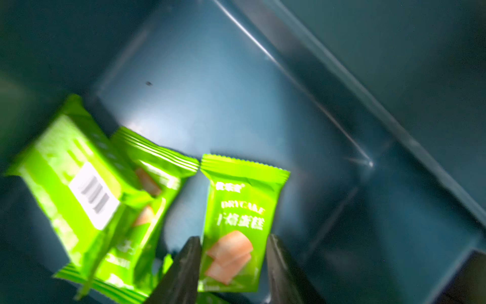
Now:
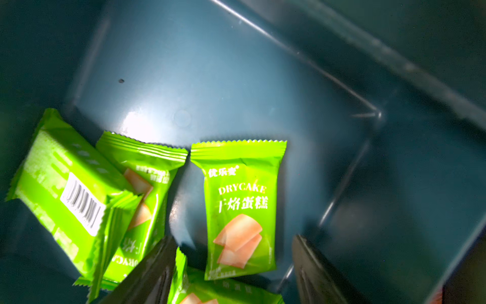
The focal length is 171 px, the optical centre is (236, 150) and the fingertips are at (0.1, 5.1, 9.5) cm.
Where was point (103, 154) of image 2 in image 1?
[118, 149]
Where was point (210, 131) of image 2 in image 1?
[219, 147]
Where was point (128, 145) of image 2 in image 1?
[143, 144]
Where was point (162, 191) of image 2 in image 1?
[169, 196]
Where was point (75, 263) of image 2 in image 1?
[71, 254]
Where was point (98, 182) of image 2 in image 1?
[116, 178]
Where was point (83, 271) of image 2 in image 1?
[77, 264]
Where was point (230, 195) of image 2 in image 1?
[230, 211]
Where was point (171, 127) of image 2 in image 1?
[185, 136]
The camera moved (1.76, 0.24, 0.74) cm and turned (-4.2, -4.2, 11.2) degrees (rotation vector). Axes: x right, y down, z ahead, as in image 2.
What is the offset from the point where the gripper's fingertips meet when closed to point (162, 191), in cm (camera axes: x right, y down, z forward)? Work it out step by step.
Match in image 1: (169, 196)
Lens distortion: small
Corrected for the turn = (169, 196) rotated by (4.2, 4.2, -11.2) degrees = (193, 192)
Parallax in x = 193 − 162 = 31 px
Pixels from centre = 193 − 236 = -43 px
Depth = (focal length × move right − pixels from centre × move ahead) / parallax = (171 × 1.76 − (-43) × 0.74) / 31 = (300.96 − (-31.82)) / 31 = 332.78 / 31 = 10.7 cm
Right of the camera ≈ -4.7 cm
Down from the camera ≈ 2.4 cm
Offset = (right, down, depth) − fingertips = (-4.7, 2.4, 10.7) − (0.1, 5.1, 9.5) = (-4.8, -2.7, 1.2) cm
Would the fingertips close on that exact spot? no
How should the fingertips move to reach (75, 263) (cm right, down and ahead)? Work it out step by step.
Match in image 1: (71, 254)
Lens distortion: small
Corrected for the turn = (71, 254) rotated by (4.2, 4.2, -11.2) degrees = (119, 258)
Parallax in x = 119 − 75 = 44 px
Pixels from centre = 119 − 236 = -117 px
Depth = (focal length × move right − pixels from centre × move ahead) / parallax = (171 × 1.76 − (-117) × 0.74) / 44 = (300.96 − (-86.58)) / 44 = 387.54 / 44 = 8.8 cm
Right of the camera ≈ -8.3 cm
Down from the camera ≈ 5.5 cm
Offset = (right, down, depth) − fingertips = (-8.3, 5.5, 8.8) − (0.1, 5.1, 9.5) = (-8.4, 0.4, -0.7) cm
Would the fingertips close on that exact spot? no
